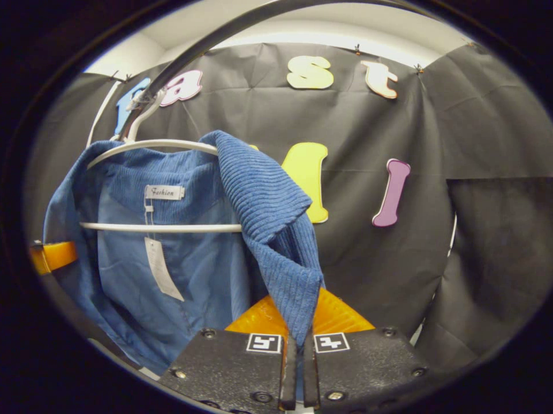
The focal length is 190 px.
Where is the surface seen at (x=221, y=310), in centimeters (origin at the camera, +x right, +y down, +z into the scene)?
(-6.9, 13.6, 18.0)

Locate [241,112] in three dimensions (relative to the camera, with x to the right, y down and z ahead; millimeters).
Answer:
(-131, -375, 564)

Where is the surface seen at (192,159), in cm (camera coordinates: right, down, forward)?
(-8.7, -5.4, 16.9)

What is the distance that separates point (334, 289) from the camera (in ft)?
2.15

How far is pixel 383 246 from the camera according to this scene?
0.64m

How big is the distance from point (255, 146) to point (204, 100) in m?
0.31

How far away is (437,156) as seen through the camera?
1.931 ft

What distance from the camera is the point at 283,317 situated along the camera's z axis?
0.281 ft

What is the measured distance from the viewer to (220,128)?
564 millimetres

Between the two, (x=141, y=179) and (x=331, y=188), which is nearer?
(x=141, y=179)

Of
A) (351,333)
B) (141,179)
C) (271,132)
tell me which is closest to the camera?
(351,333)

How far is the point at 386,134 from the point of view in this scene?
1.934 ft

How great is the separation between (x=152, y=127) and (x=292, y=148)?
1.883 feet

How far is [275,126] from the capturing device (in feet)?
1.88

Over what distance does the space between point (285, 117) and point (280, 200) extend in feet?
1.86

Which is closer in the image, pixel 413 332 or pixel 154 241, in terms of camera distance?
pixel 154 241

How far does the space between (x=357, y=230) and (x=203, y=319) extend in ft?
1.94

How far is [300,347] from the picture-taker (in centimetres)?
6.4

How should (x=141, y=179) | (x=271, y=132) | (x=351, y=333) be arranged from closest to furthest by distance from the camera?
(x=351, y=333) → (x=141, y=179) → (x=271, y=132)

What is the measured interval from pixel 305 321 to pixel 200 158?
0.17 m

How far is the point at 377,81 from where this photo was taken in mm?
567

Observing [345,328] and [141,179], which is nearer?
[345,328]

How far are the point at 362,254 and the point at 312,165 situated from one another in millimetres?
427
